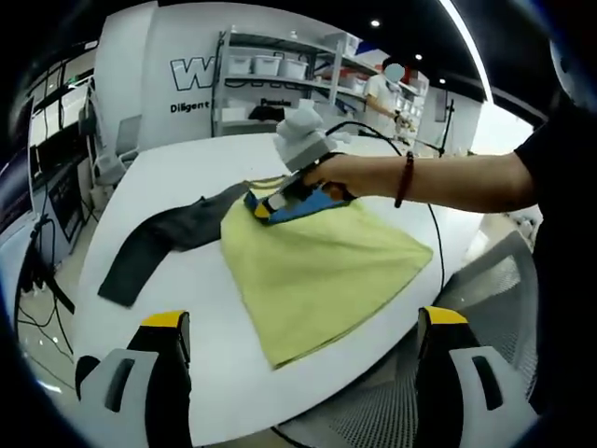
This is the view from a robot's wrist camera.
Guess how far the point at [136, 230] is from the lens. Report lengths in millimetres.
277 mm.
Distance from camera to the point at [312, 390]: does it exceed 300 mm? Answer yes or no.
No.
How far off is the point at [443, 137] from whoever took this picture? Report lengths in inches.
66.1 in.
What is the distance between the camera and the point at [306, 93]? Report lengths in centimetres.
270.7 cm.
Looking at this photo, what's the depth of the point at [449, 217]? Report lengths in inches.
20.2 in.
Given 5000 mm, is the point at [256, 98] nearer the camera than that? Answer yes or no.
Yes.
